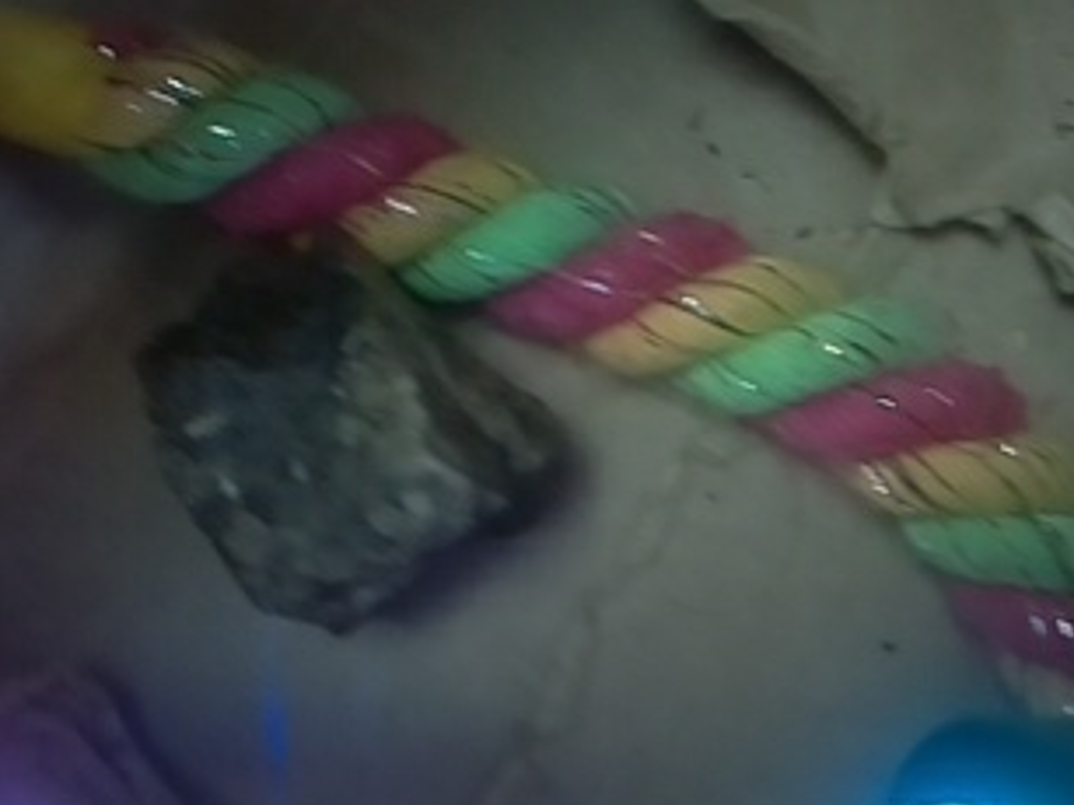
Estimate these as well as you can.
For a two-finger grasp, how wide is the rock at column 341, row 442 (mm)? 34mm.
